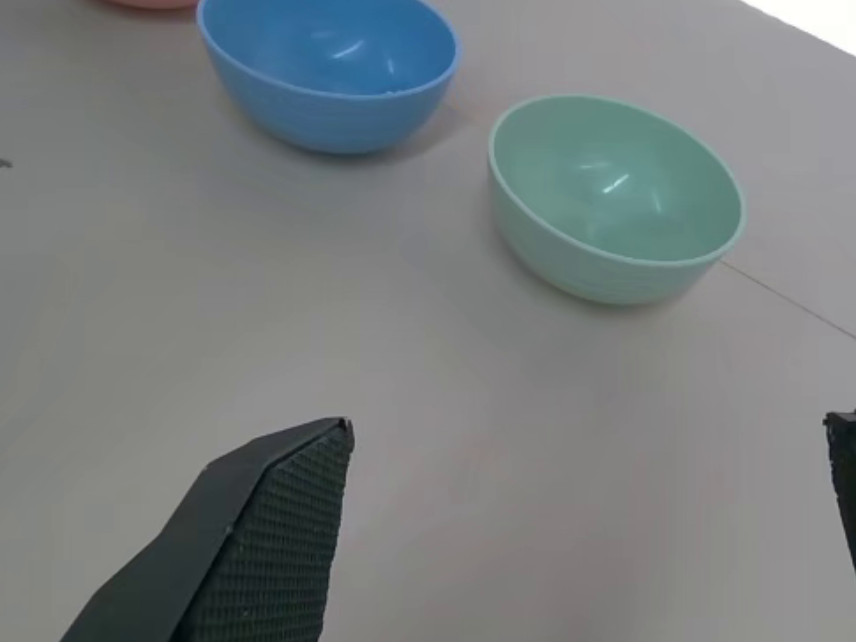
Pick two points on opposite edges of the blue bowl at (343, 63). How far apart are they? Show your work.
Real span ≈ 12.1 cm
Endpoints: (200, 28), (445, 89)
Span in pixels = sqrt((445 - 200)^2 + (89 - 28)^2) = 252 px
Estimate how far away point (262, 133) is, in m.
0.366
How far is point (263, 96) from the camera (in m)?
0.321
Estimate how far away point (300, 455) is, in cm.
8.2
